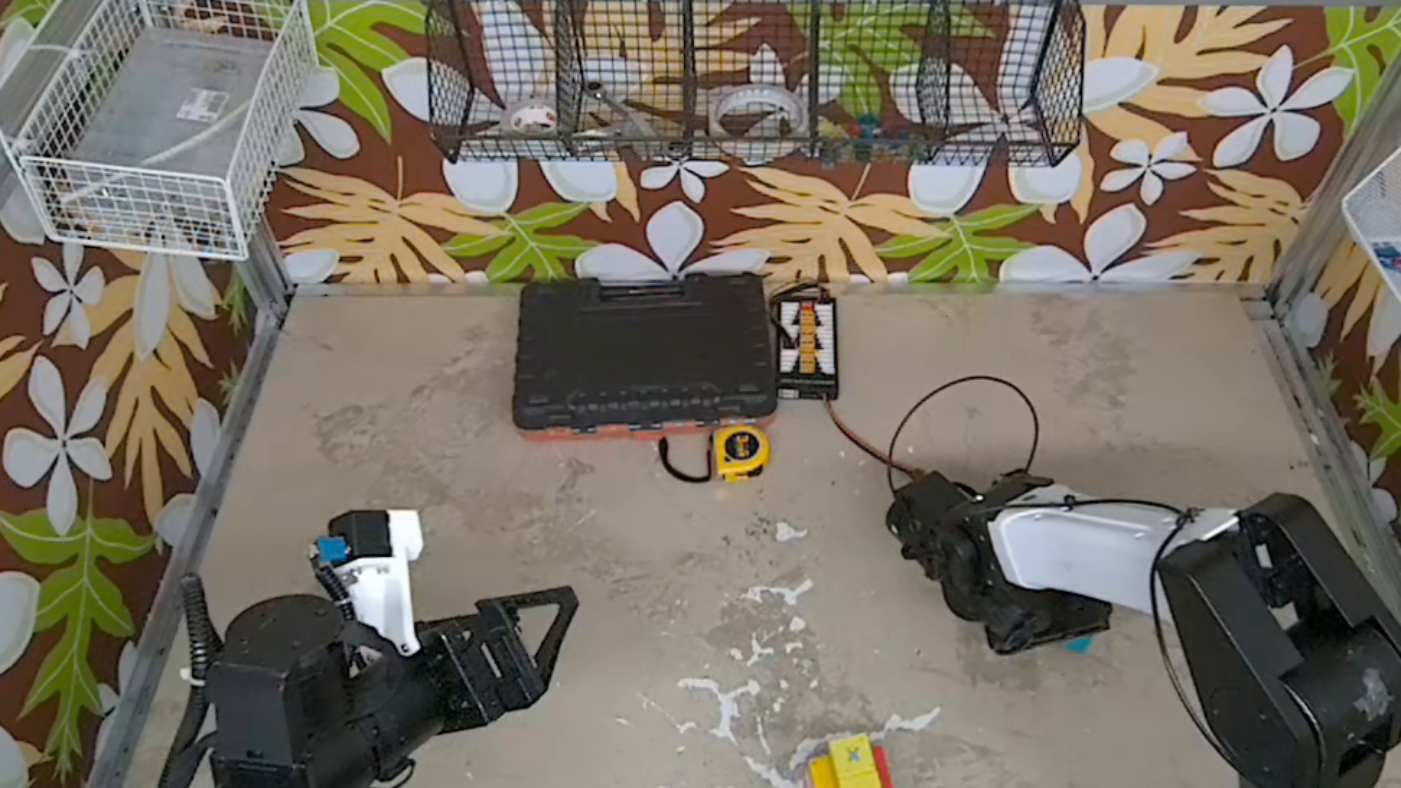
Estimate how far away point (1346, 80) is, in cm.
105.5
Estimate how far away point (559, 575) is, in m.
1.001
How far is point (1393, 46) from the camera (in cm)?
102.5
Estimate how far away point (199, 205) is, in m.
0.792
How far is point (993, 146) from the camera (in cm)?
110.8
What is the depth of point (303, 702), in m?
0.528
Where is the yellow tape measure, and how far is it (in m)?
(742, 449), 1.057 m
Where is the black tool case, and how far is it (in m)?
(647, 352), 1.133 m
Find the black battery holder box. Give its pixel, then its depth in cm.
(807, 328), 116.8 cm
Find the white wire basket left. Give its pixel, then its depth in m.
(169, 101), 0.879 m
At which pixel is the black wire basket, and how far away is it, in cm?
(909, 45), 98.2 cm
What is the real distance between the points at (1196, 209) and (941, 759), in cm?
68.8
